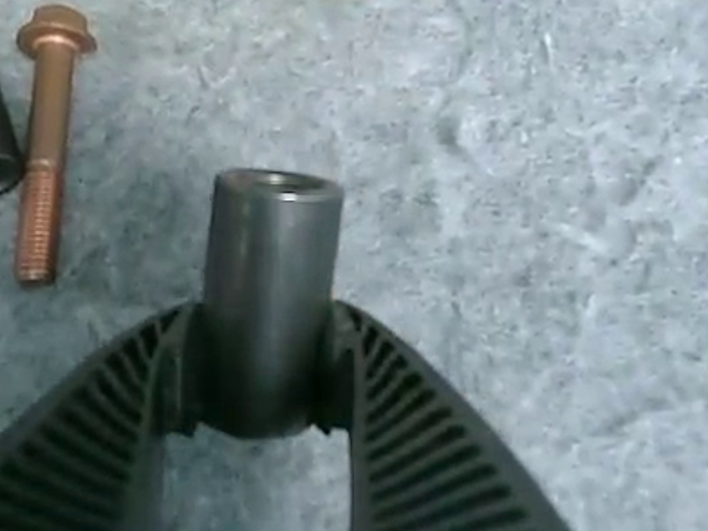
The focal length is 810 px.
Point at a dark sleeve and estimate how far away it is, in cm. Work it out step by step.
Position in the image: (271, 251)
Edge pixels: (202, 297), (328, 311)
Apparent size = √((328 - 202)² + (311 - 297)²) = 127 px
Actual size ≈ 1.9 cm
Depth = focal length × actual size / apparent size = 810 × 1.9 / 127 = 12.1 cm
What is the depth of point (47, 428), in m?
0.092
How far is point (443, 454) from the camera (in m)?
0.092
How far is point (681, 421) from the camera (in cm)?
16.8
